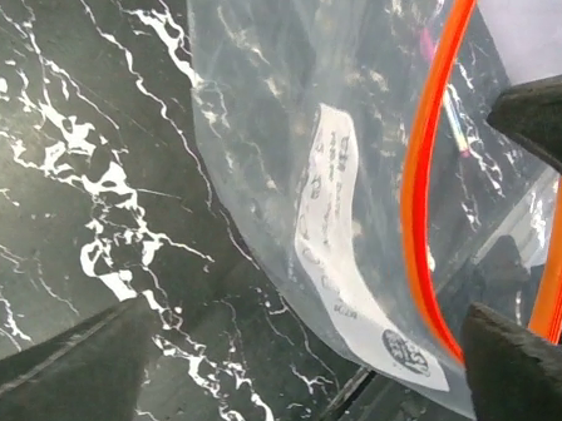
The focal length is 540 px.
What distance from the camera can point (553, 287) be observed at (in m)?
0.218

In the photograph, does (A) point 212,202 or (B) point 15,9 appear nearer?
(B) point 15,9

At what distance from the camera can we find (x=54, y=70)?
34.6 centimetres

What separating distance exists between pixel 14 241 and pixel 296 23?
11.24 inches

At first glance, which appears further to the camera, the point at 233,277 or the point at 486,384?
the point at 233,277

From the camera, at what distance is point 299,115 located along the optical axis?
1.496ft

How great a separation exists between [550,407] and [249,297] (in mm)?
323

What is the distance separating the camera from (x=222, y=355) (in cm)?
38.5

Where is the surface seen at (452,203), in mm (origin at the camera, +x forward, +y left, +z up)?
(561, -180, 7)

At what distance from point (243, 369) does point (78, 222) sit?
0.509 feet

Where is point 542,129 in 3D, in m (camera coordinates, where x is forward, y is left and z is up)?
(0.198, -0.097, 0.030)

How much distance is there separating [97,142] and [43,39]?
0.068m

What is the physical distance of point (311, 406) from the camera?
1.387 feet

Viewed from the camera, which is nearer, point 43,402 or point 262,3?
point 43,402

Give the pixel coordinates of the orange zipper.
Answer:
[425, 188]

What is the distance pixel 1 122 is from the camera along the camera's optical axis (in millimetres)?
325

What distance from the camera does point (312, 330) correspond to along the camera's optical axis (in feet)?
1.422

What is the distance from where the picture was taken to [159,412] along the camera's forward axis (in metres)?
0.353

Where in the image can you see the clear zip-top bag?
(290, 100)
